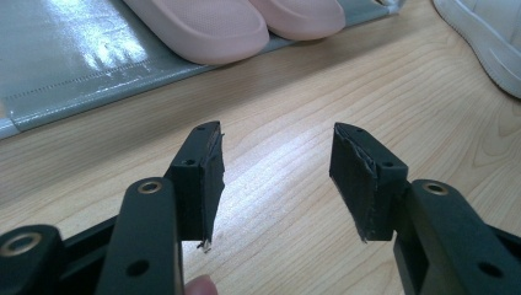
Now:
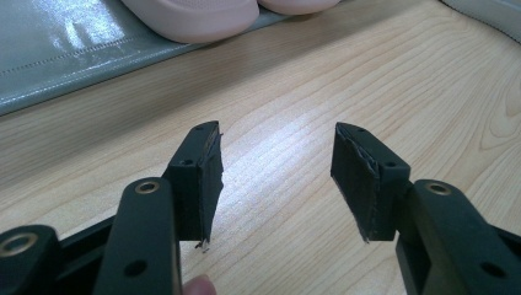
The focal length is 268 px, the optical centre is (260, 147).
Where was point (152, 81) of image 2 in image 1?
[173, 97]
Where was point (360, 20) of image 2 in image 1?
[361, 45]
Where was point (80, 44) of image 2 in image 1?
[111, 64]
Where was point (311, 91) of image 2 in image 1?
[315, 109]
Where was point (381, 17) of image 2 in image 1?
[381, 43]
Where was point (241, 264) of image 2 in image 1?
[250, 262]
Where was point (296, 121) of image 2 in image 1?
[301, 135]
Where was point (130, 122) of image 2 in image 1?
[154, 133]
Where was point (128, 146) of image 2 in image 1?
[151, 154]
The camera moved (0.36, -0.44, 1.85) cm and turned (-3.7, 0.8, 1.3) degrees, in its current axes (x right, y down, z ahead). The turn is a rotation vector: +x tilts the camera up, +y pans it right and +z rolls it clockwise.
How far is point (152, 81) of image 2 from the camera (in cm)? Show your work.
In image 1: (173, 97)
Lens distortion: small
With the camera's turn undone = (173, 97) rotated by (3.7, -0.8, -1.3) degrees = (166, 81)
Disparity in x = 166 - 152 = 14 px
Pixels from centre = 166 - 260 = -94 px
Depth = (focal length · move right - pixels from centre · move ahead) / disparity = (268 · 0.36 - (-94) · 1.85) / 14 = (96.48 - (-173.9)) / 14 = 270.38 / 14 = 19.3 cm
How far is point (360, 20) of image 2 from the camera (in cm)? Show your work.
In image 1: (361, 45)
Lens distortion: small
With the camera's turn undone = (361, 45) rotated by (3.7, -0.8, -1.3) degrees = (357, 23)
Disparity in x = 357 - 360 = -3 px, too small to triangulate
Estimated depth ≈ 28.8 cm
